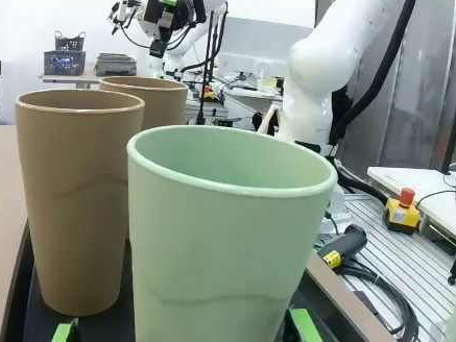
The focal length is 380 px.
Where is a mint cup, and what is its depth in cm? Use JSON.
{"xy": [222, 286], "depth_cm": 13.5}
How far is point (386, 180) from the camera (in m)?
0.952
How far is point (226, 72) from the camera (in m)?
2.442
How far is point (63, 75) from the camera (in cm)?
199.6
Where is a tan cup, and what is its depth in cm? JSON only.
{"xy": [79, 209], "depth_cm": 23.0}
